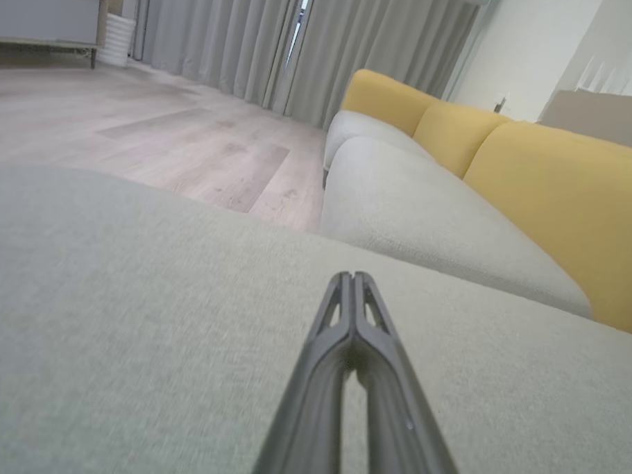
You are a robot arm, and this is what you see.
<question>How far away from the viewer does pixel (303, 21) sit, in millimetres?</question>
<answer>Somewhere near 3213 mm.</answer>
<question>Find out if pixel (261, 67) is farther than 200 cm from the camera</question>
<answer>Yes.</answer>
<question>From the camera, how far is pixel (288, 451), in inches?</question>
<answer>It's roughly 2.1 in from the lens.</answer>
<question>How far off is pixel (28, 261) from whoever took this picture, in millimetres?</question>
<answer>About 232 mm.</answer>
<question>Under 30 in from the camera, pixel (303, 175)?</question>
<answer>No.</answer>
